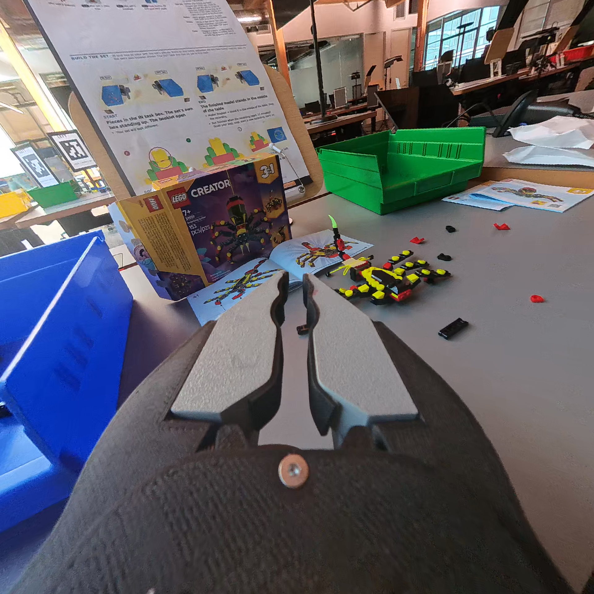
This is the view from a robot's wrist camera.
Query: Estimate the true distance between the surface at (261, 126) and the surface at (1, 226).
Result: 1.635m
Query: Does the surface at (313, 151) fall at a range of less than 0.6m from the camera? (Y/N)
Result: Y
Query: Straight-line distance, the surface at (313, 151) to the surface at (547, 144)?
Result: 0.398m
Query: So how far away from us is the surface at (145, 393) in this picture?
Result: 0.069m
Query: The surface at (264, 433) is how far from the camera?
Result: 0.179m
Query: Can you tell how far the surface at (1, 226) is from the camera?
Result: 1.244m
Query: camera to the surface at (547, 144) distance pls
Result: 0.424m
Query: Check which of the surface at (378, 409) and the surface at (261, 126) is farther from the camera.
Result: The surface at (261, 126)
